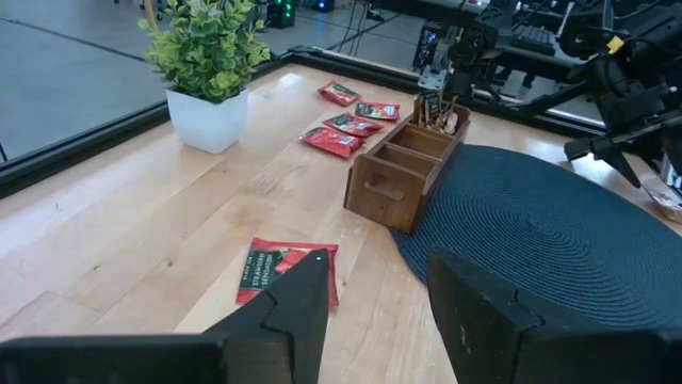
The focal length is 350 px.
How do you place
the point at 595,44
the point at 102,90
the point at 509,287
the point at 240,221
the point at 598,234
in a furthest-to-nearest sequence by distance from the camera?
the point at 102,90 → the point at 595,44 → the point at 598,234 → the point at 240,221 → the point at 509,287

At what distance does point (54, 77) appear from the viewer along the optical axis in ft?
8.038

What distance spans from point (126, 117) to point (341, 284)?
0.339m

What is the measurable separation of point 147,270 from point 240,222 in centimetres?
8.8

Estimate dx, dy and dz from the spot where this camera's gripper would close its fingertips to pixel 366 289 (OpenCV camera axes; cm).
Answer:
(0.8, 5.9, 17.7)

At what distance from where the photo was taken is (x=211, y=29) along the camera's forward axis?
331mm

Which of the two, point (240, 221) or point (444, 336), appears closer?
point (444, 336)

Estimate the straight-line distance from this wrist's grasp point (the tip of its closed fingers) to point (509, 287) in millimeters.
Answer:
44

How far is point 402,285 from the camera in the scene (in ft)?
0.974

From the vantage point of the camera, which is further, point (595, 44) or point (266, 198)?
point (595, 44)

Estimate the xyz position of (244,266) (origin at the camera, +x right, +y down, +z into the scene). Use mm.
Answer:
(-82, 58, 284)

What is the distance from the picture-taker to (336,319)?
259 mm

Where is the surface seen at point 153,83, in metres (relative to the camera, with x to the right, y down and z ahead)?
(-1.452, -0.853, 2.615)

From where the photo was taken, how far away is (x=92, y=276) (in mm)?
255

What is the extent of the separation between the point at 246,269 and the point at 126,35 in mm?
4011

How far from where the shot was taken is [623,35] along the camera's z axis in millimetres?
484

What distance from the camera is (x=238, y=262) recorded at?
0.287 metres

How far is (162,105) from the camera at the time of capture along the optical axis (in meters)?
0.465

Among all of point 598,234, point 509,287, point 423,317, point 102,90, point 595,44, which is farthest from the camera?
point 102,90

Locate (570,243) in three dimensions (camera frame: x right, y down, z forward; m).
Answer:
(0.248, 0.053, 0.374)

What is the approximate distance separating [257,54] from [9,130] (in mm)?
2274

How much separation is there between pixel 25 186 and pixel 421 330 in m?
0.381

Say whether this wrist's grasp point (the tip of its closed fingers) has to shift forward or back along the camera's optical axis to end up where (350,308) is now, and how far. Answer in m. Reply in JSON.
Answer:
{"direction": "forward", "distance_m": 0.159}

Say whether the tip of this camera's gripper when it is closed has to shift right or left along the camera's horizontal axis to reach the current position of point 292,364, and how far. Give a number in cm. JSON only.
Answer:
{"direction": "left", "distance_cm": 1.9}

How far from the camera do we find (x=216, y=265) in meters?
0.282

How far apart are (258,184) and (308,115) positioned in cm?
20.4

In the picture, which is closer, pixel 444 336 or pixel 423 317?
pixel 444 336
